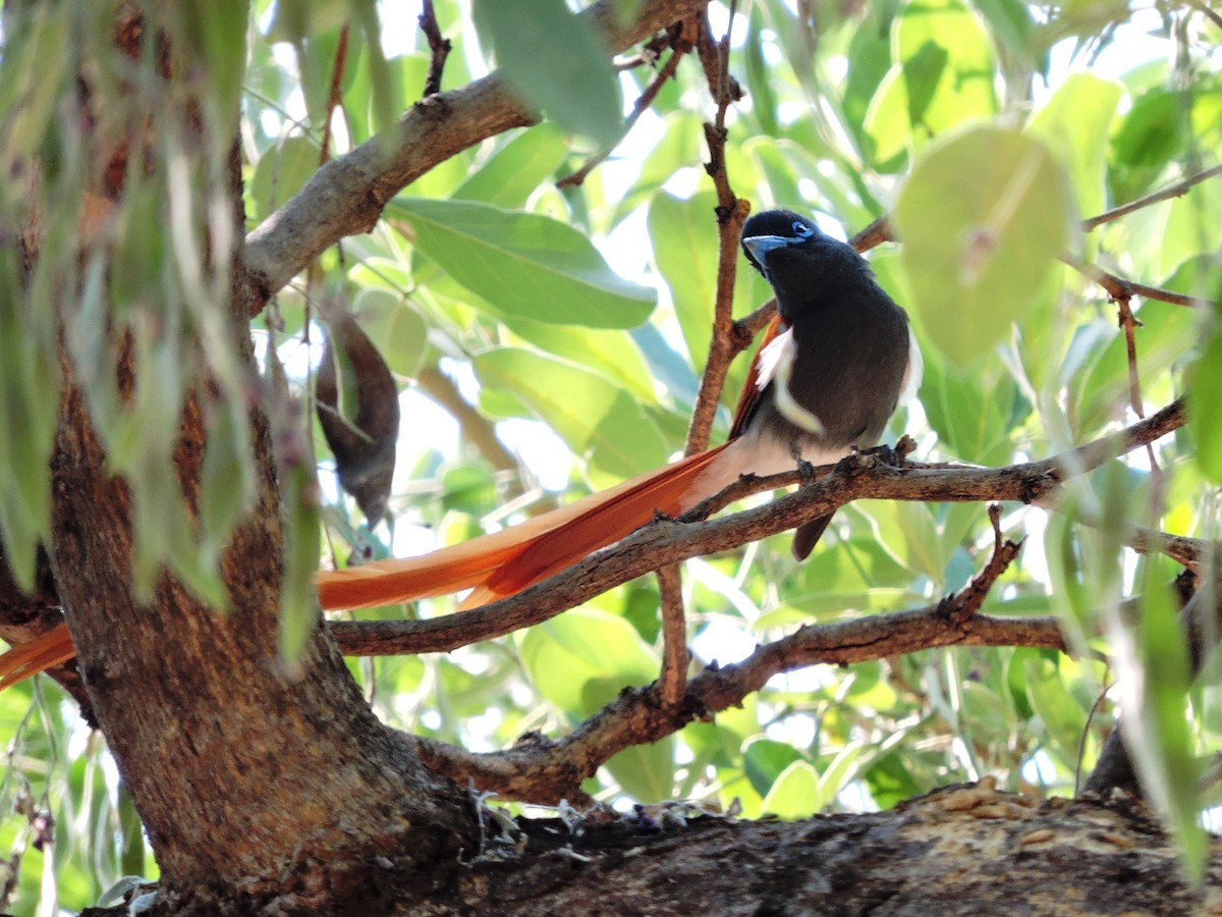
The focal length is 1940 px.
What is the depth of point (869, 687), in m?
0.921
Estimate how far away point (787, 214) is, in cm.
89.4
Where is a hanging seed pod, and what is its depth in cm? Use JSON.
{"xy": [356, 414], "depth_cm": 71.5}
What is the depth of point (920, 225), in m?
0.373
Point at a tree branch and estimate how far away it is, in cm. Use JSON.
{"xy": [747, 527], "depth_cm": 58.9}
